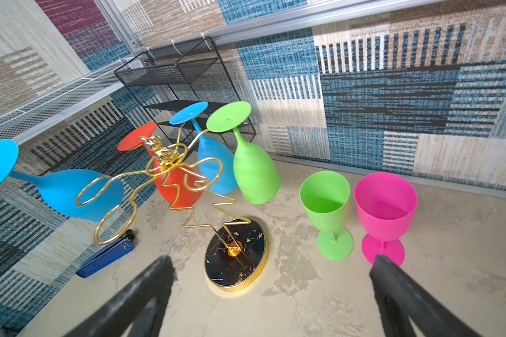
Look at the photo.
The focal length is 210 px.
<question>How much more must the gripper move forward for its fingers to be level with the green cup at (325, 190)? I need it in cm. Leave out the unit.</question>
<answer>25.5</answer>
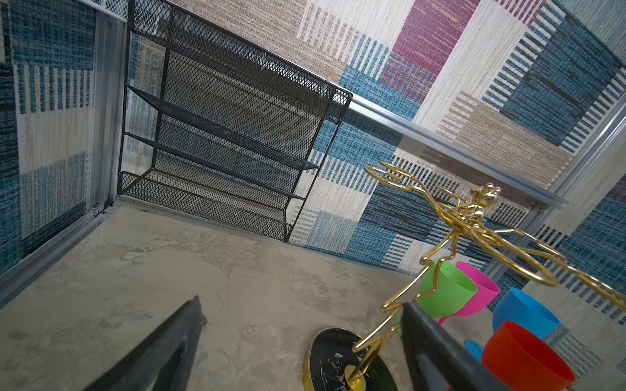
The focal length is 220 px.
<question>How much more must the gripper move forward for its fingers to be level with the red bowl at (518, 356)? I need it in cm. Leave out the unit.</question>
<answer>11.3</answer>
